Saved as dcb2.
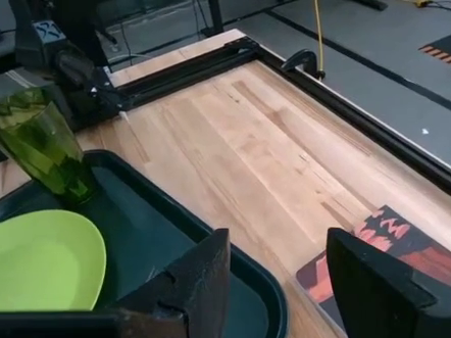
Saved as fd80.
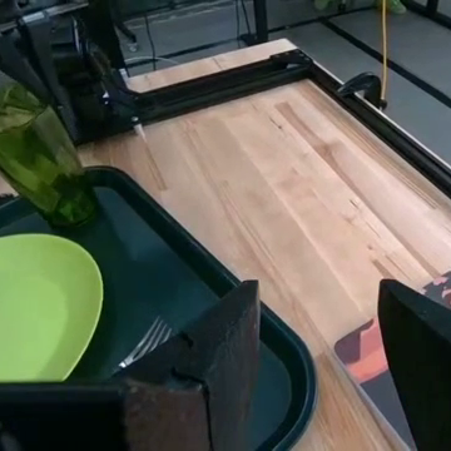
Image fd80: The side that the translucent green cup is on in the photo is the left.
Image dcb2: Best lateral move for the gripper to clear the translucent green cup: right.
